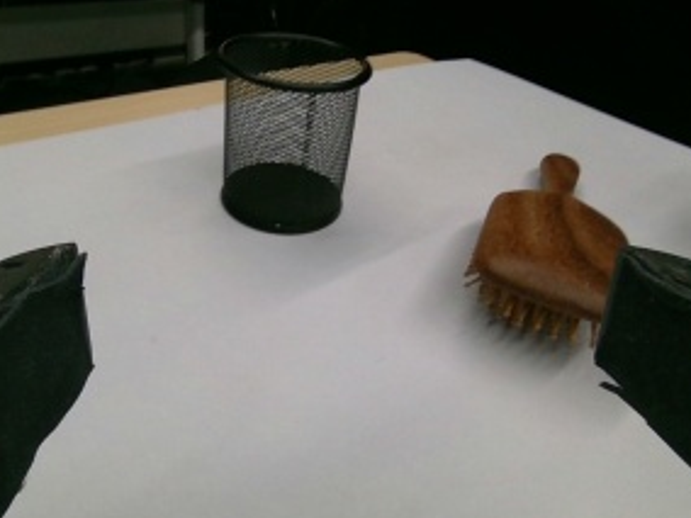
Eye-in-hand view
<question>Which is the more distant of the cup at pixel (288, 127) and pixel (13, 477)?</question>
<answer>The cup at pixel (288, 127).</answer>
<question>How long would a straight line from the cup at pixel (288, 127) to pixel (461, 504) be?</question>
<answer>20.4 cm.</answer>
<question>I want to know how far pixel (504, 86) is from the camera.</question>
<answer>62.9 cm.</answer>
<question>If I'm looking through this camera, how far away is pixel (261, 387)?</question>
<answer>24.0 cm.</answer>
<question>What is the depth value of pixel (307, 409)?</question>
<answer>23.5 cm.</answer>
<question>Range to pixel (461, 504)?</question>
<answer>21.2 cm.</answer>
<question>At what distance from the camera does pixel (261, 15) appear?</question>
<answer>226.5 cm.</answer>
